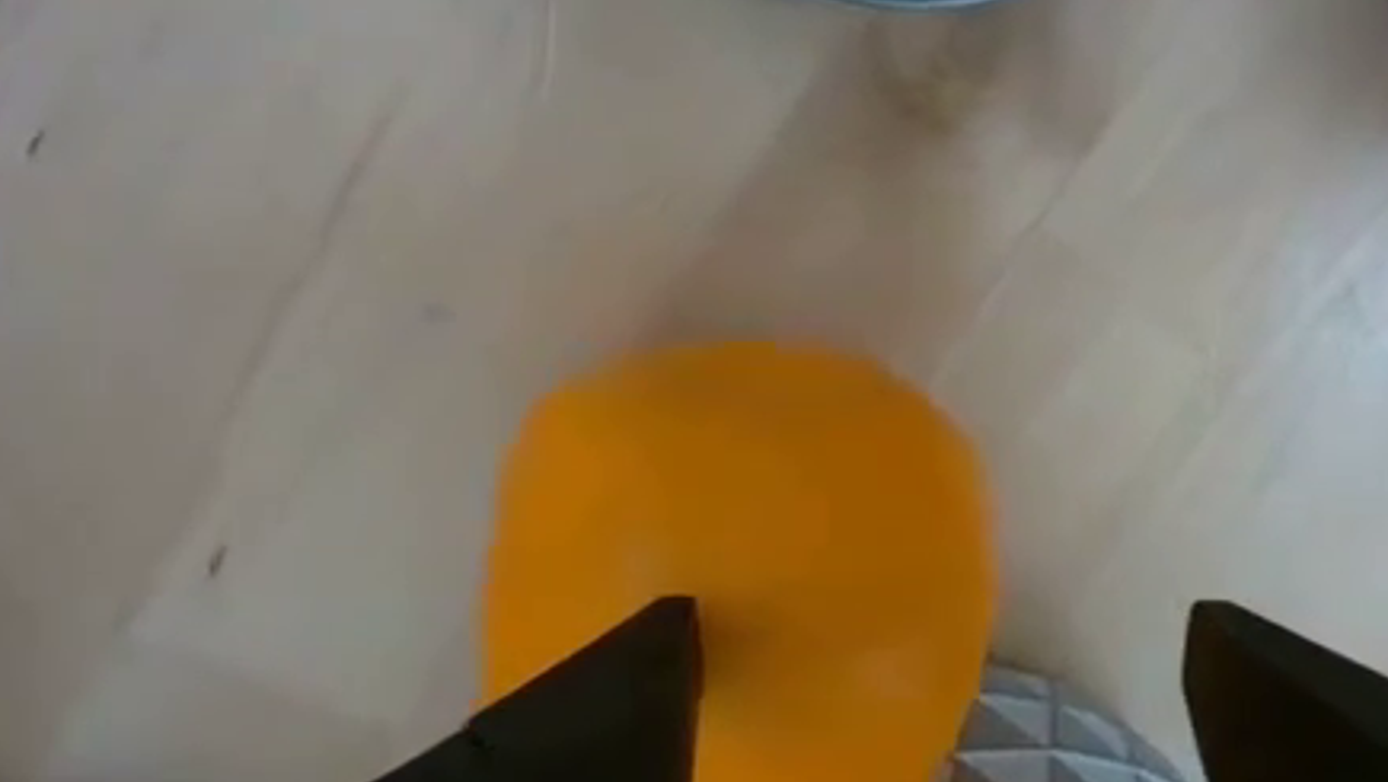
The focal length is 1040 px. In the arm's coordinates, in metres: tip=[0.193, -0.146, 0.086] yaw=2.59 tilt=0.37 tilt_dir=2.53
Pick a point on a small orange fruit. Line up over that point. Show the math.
Small orange fruit: pixel (748, 585)
Spot straight below the gripper: (901, 612)
Gap right in the image: about -0.017 m
Gap up in the image: about 0.004 m
Image right, in the arm's axes = (cos(yaw), sin(yaw)) = (cos(2.59), sin(2.59)) = (-0.852, 0.524)
Image up, in the arm's axes = (-sin(yaw), cos(yaw)) = (-0.524, -0.852)
Move = gap right * image right + gap up * image up = -0.017 * (-0.852, 0.524) + 0.004 * (-0.524, -0.852) = (0.012, -0.012) m
Goal = tip + move = (0.193, -0.146) + (0.012, -0.012) = (0.205, -0.158) m
Length of the move = sqrt(0.012^2 + (-0.012)^2) = 0.017 m
Lined up before the move (within 0.02 m)? 0.017 < 0.02, so yes
